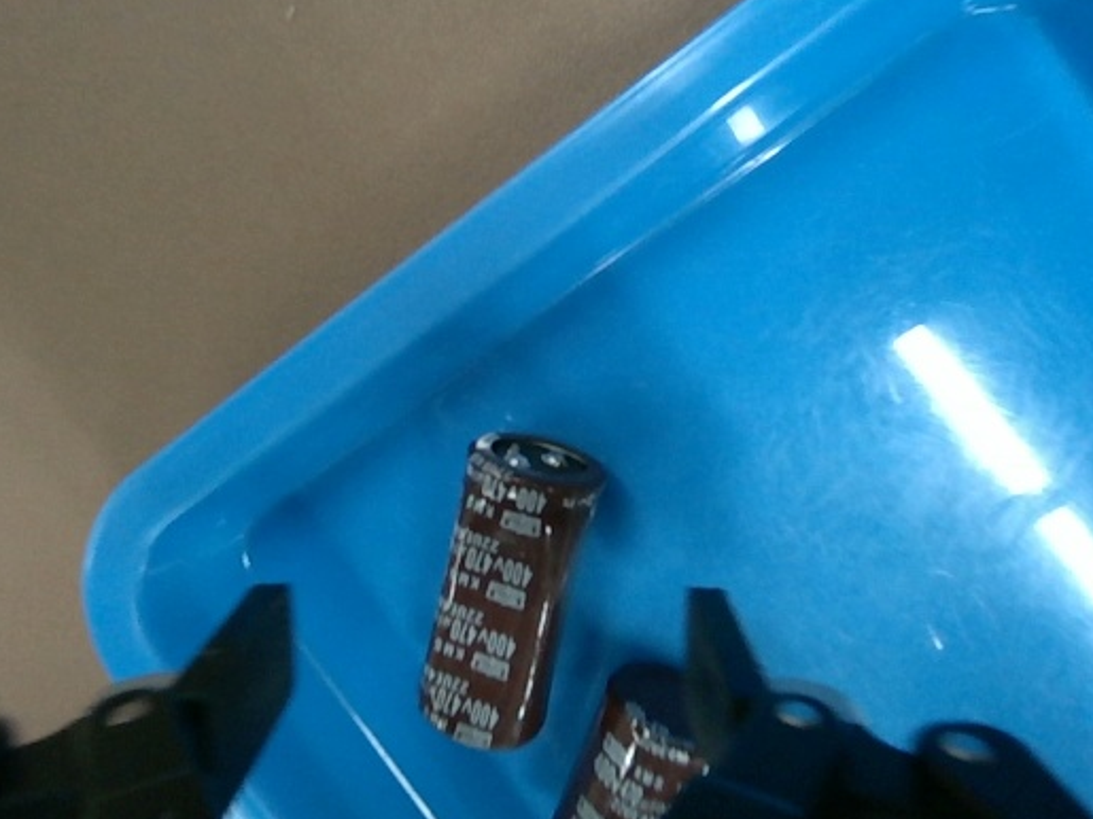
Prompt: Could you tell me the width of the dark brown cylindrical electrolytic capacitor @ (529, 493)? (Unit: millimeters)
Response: approx. 24 millimeters

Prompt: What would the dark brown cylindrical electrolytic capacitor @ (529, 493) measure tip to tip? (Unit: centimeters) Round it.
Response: approx. 6 centimeters

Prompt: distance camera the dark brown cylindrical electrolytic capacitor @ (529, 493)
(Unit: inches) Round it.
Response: approx. 6 inches

